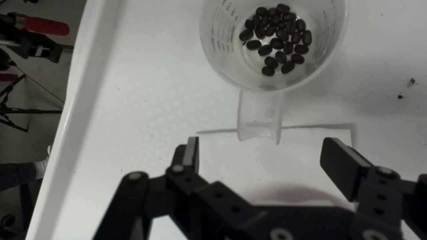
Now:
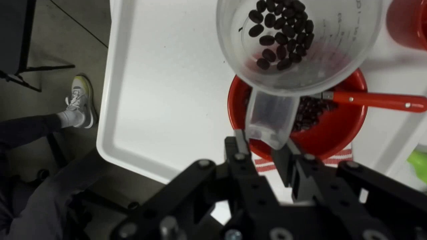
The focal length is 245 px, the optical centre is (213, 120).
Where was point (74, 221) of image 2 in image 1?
out of view
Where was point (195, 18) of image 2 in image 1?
[164, 145]
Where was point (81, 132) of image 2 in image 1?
hidden
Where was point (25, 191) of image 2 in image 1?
out of view
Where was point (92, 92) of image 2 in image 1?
hidden
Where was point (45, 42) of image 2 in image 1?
[43, 84]
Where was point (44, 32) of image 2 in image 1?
[43, 75]
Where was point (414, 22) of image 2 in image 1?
out of view
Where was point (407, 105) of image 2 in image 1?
out of view
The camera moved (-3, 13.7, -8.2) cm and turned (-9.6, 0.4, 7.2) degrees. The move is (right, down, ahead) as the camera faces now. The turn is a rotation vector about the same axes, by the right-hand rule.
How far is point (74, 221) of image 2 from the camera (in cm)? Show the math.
Match in image 1: out of view, so can't triangulate
Depth ≈ 116.5 cm
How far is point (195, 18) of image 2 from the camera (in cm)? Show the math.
Match in image 1: (164, 145)
Lens distortion: small
Corrected for the turn = (164, 145) rotated by (9.6, -0.4, -7.2) degrees = (163, 110)
Parallax in y = 110 - 18 = 92 px
Pixels from centre = 110 - 120 = -10 px
Depth = (focal length * move down - pixels from centre * move ahead) / parallax = (245 * 13.7 - (-10) * (-8.2)) / 92 = (3356.5 - 82) / 92 = 3274.5 / 92 = 35.6 cm
